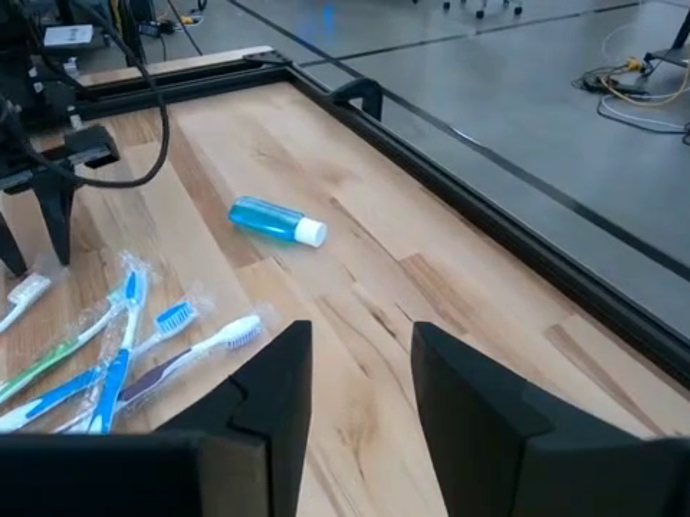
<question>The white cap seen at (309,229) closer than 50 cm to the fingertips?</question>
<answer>yep</answer>
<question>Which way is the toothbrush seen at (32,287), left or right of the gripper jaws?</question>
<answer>left</answer>
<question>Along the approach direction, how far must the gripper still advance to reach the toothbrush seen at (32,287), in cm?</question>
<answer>approx. 24.7 cm</answer>
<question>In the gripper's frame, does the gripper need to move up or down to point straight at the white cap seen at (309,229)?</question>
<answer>down</answer>
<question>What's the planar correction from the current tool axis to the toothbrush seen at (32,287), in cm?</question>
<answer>left by 24.2 cm; down by 9.7 cm</answer>
